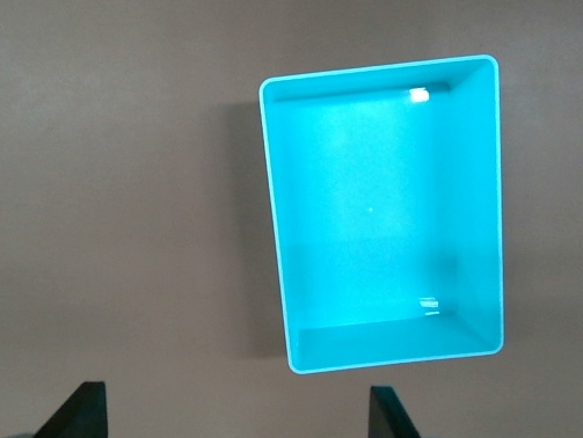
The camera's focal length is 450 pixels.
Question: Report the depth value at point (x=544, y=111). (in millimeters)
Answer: 569 millimeters.

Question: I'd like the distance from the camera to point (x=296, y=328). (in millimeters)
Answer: 560 millimeters.

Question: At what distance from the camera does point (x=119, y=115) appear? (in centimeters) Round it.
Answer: 55 centimeters.

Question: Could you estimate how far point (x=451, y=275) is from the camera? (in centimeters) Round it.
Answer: 59 centimeters.

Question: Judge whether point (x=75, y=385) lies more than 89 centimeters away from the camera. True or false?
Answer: False.

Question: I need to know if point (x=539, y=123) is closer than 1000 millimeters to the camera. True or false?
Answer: True.

